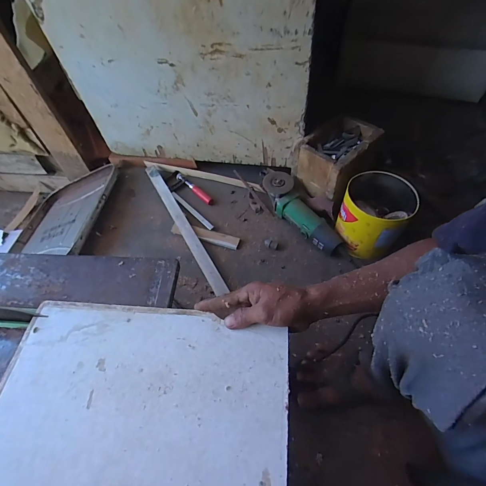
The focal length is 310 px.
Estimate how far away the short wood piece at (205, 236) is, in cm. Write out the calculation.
Edges: (172, 226), (239, 244)
Actual span ~ 18.7 cm
Apparent span = sqrt((239 - 172)**2 + (244 - 226)**2) = 69 px
Distance from the camera = focal length * actual span / apparent span = 310 * 18.7 / 69 = 84.0 cm
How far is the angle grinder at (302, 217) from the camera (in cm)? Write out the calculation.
Edges: (266, 173), (332, 255)
Actual span ~ 27.9 cm
Apparent span = sqrt((332 - 266)**2 + (255 - 173)**2) = 105 px
Distance from the camera = focal length * actual span / apparent span = 310 * 27.9 / 105 = 82.4 cm
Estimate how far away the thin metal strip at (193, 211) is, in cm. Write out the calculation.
Edges: (171, 192), (212, 229)
Actual span ~ 15.7 cm
Apparent span = sqrt((212 - 171)**2 + (229 - 192)**2) = 55 px
Distance from the camera = focal length * actual span / apparent span = 310 * 15.7 / 55 = 88.5 cm
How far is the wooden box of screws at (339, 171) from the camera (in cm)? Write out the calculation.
Edges: (377, 127), (311, 196)
Actual span ~ 26.0 cm
Apparent span = sqrt((377 - 311)**2 + (196 - 127)**2) = 95 px
Distance from the camera = focal length * actual span / apparent span = 310 * 26.0 / 95 = 84.8 cm
